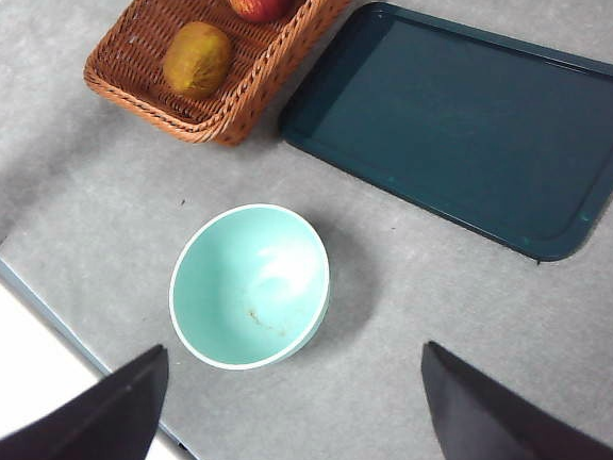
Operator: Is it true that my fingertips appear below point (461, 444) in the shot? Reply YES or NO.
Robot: NO
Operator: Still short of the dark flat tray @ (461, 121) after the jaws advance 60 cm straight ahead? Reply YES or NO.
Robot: NO
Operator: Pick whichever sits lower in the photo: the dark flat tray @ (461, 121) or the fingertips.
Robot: the fingertips
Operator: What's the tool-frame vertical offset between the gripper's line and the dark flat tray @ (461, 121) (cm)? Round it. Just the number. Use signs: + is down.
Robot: -2
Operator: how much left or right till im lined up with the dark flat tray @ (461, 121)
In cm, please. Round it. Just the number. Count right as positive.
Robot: 13
